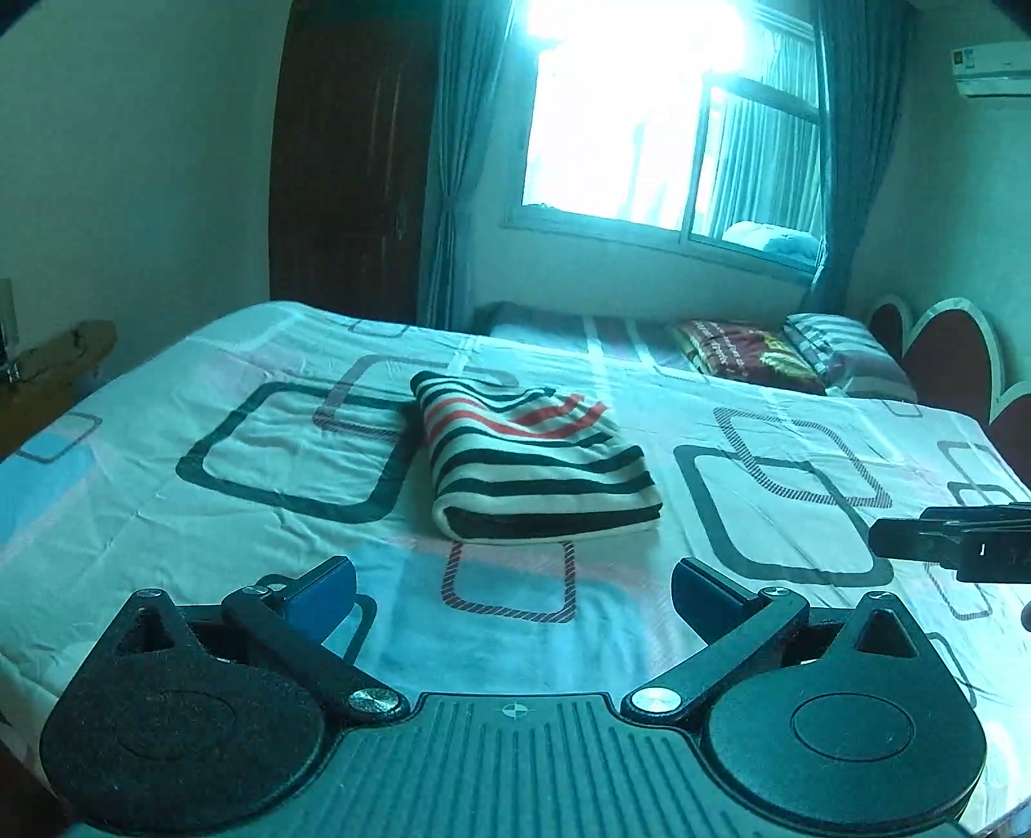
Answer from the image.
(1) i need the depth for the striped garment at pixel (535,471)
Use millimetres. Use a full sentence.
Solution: The striped garment at pixel (535,471) has a depth from the camera of 441 mm.
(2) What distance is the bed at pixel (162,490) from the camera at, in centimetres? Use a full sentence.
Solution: Seen from the camera, the bed at pixel (162,490) lies at a depth of 39.6 cm.
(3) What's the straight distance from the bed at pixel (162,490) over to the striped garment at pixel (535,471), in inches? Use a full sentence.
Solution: Between the bed at pixel (162,490) and the striped garment at pixel (535,471), the distance is 15.2 in.
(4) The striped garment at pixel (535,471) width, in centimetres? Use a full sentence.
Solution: From the image, the width of the striped garment at pixel (535,471) is estimated at 21.6 cm.
